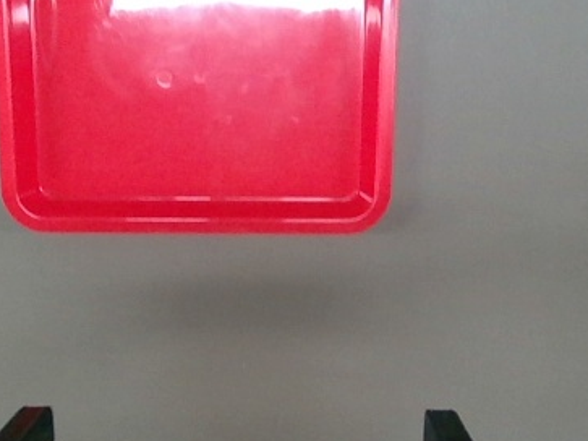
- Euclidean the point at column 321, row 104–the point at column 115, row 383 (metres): 0.32
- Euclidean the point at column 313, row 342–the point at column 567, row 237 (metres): 0.26
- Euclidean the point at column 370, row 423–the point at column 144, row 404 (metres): 0.22
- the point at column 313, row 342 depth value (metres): 0.60
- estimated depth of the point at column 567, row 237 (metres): 0.59
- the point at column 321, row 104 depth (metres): 0.55
